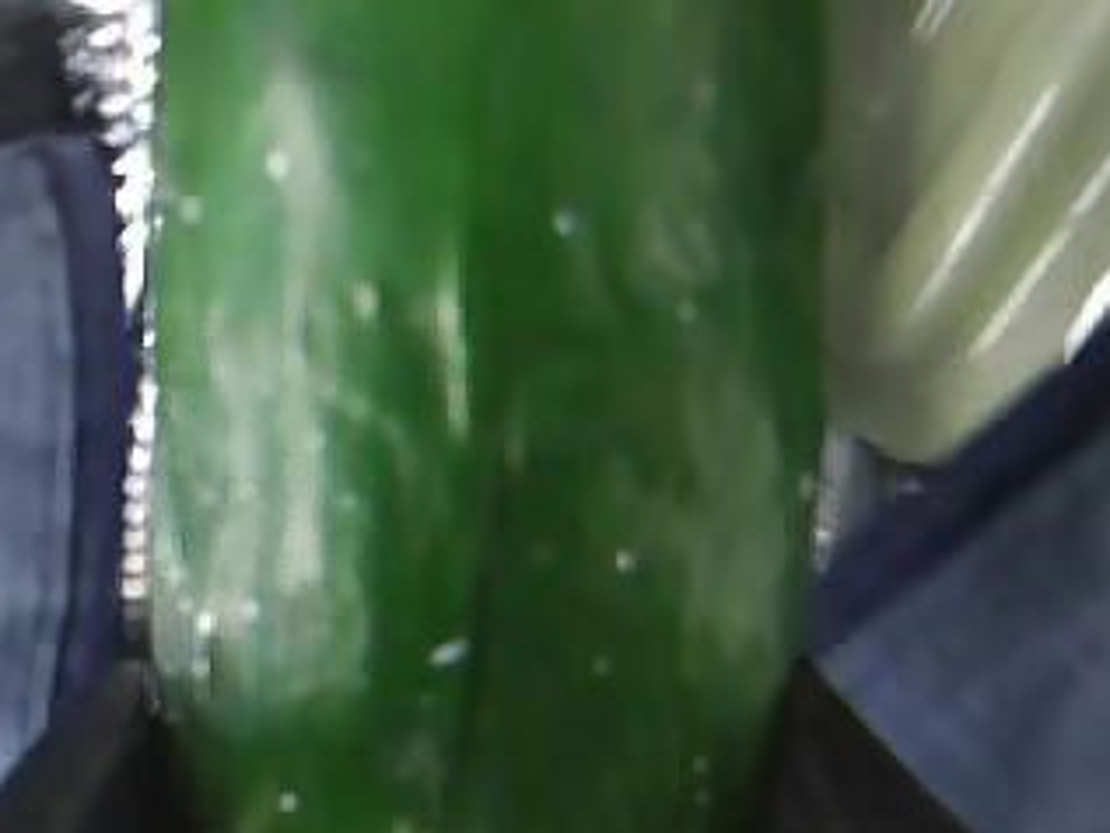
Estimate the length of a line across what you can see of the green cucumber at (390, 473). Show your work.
Real size ≈ 3.9 cm
Opposite edges: (151, 464), (812, 489)
Size in pixels = √((812 - 151)² + (489 - 464)²) = 661 px
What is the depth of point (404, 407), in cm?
9.2
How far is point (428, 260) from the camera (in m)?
0.089
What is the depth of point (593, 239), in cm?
9.0
